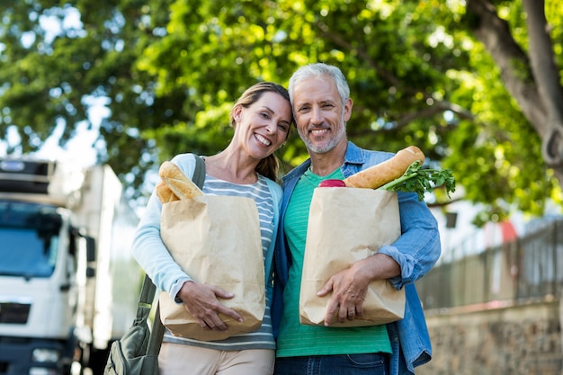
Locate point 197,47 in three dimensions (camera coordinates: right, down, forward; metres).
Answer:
(-1.24, -2.06, 14.08)

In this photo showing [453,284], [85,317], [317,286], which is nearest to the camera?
[317,286]

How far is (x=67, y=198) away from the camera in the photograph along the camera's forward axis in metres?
11.7

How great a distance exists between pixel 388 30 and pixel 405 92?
945 millimetres

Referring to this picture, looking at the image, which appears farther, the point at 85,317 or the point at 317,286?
the point at 85,317

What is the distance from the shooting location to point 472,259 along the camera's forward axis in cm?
1806

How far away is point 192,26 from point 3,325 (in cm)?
530

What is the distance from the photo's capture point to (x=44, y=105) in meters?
21.0

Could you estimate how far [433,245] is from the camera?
3650 mm

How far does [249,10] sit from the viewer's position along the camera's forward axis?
13.6 meters

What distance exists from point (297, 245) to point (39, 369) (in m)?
7.36

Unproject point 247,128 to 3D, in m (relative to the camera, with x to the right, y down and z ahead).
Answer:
(-0.14, -0.25, 3.96)

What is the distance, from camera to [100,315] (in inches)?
512

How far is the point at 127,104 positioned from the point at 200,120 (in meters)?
6.96

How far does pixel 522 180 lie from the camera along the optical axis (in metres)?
15.1

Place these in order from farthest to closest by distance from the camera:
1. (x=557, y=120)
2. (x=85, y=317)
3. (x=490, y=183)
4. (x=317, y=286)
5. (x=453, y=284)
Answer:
(x=453, y=284) > (x=490, y=183) > (x=85, y=317) > (x=557, y=120) > (x=317, y=286)

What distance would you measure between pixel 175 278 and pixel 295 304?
0.57 meters

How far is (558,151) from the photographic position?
979cm

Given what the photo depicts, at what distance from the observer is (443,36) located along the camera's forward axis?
704 inches

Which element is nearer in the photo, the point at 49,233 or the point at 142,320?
the point at 142,320

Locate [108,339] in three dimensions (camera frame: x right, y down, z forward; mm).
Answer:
(-2466, 2165, 13633)

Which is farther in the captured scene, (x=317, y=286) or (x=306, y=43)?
(x=306, y=43)

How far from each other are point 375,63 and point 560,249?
12.0 feet
